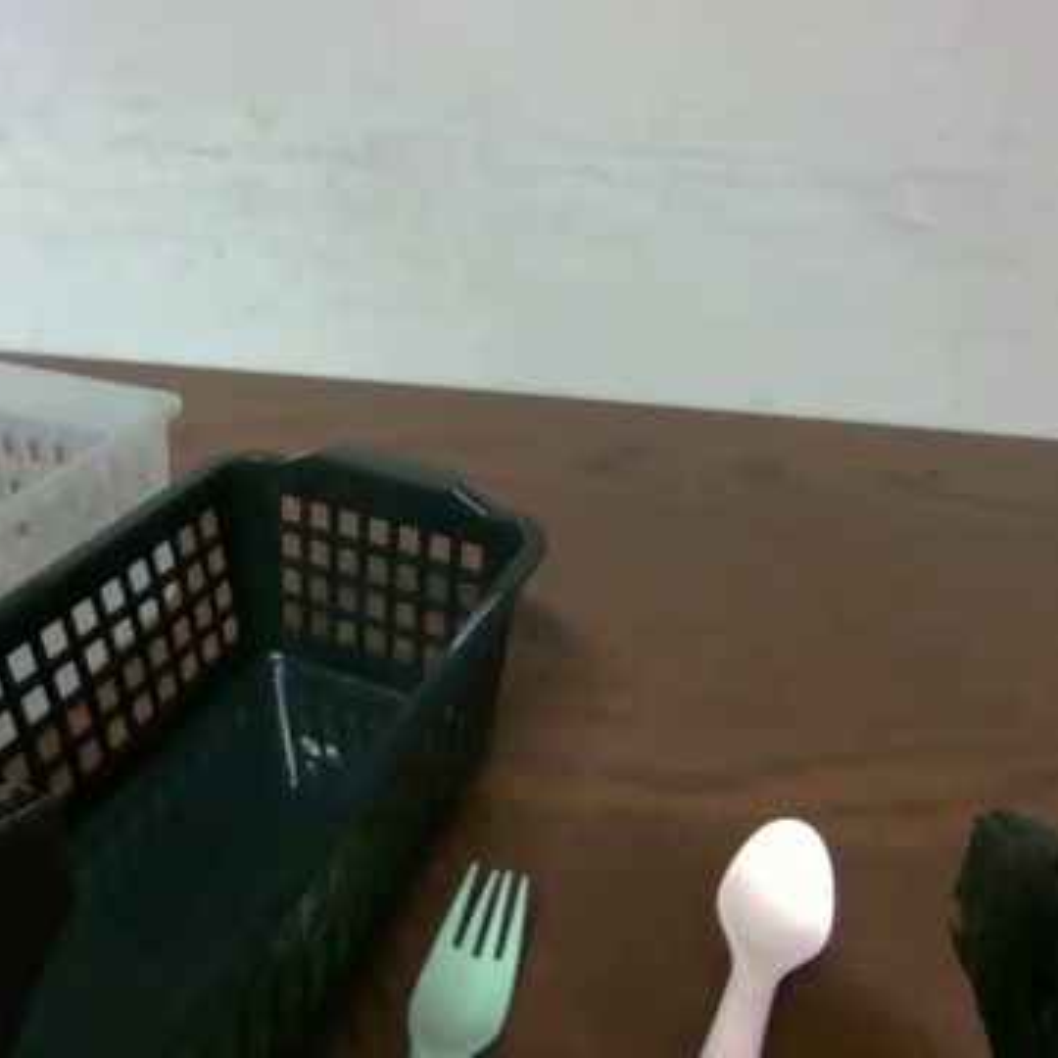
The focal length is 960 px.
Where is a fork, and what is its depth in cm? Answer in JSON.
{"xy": [465, 985], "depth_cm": 26.4}
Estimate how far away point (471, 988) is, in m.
0.263
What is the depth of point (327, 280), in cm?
59.0
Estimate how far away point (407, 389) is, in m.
0.621
